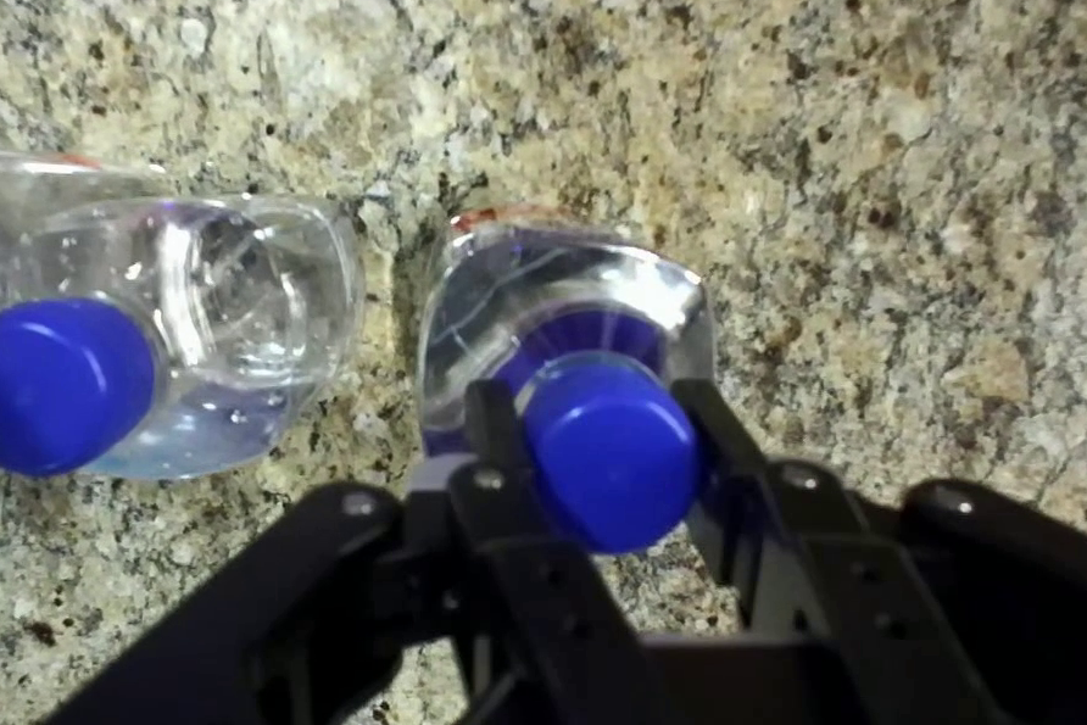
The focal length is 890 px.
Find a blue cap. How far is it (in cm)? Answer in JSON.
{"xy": [55, 361], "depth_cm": 14.9}
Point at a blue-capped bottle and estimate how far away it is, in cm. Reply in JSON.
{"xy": [569, 316], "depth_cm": 18.4}
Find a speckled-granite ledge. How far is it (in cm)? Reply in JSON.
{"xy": [873, 105], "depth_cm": 30.1}
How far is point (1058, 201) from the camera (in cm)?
30.2
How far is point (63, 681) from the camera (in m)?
0.36
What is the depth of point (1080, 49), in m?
0.29
